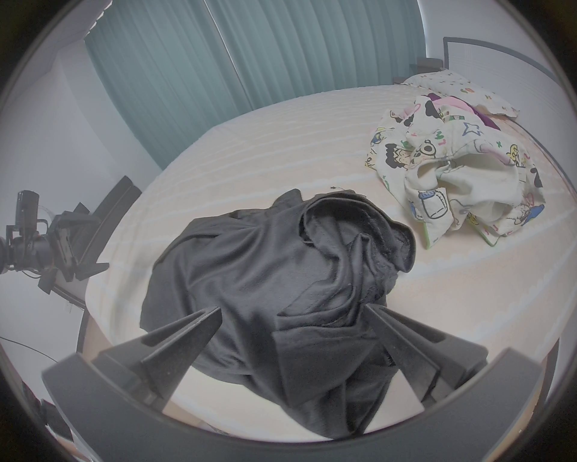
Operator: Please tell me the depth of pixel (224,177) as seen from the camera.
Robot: roughly 349 mm
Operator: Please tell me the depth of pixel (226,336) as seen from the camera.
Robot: roughly 119 mm
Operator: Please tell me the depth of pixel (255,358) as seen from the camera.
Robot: roughly 104 mm
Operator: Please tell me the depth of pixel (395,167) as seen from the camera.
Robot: roughly 179 mm
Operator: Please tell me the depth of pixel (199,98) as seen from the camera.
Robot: roughly 1130 mm
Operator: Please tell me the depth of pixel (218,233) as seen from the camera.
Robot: roughly 184 mm
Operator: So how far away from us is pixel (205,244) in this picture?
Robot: roughly 174 mm
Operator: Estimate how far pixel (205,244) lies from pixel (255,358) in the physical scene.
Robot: roughly 134 mm
